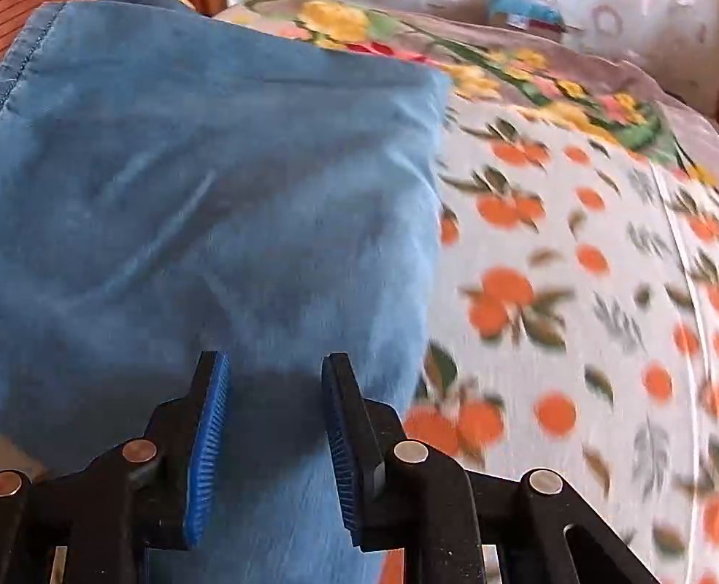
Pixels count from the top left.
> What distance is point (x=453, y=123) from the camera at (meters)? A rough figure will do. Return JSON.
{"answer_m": 0.28}
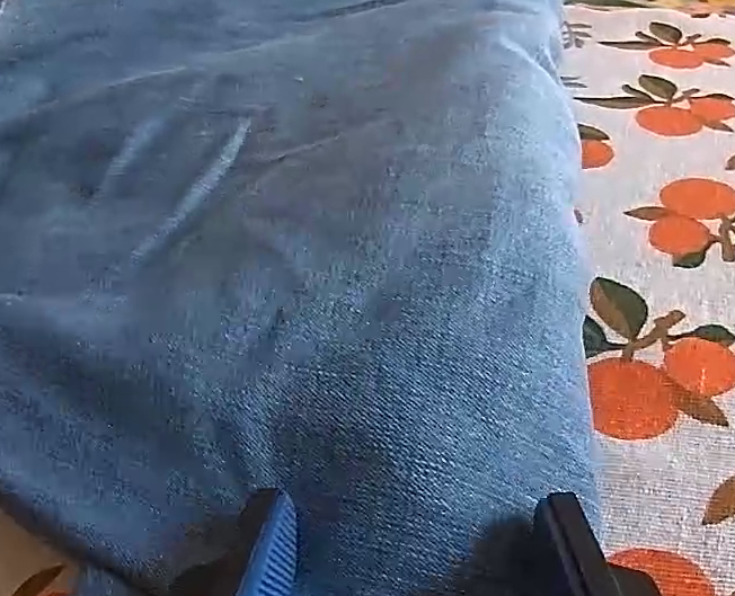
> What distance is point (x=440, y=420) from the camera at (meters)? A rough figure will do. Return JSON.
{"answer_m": 0.12}
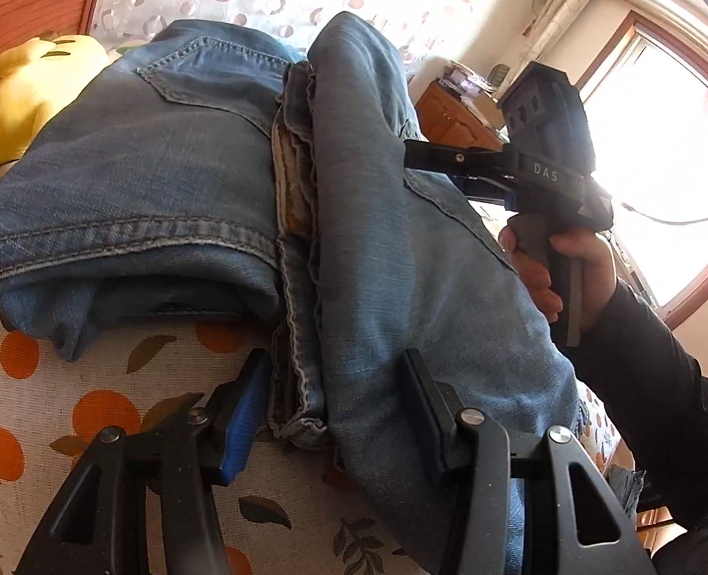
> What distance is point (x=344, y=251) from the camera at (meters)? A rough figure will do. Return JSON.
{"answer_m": 0.10}
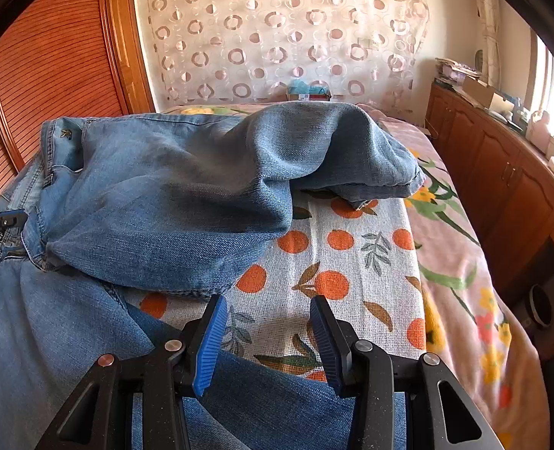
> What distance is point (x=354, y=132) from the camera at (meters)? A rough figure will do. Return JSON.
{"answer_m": 0.13}
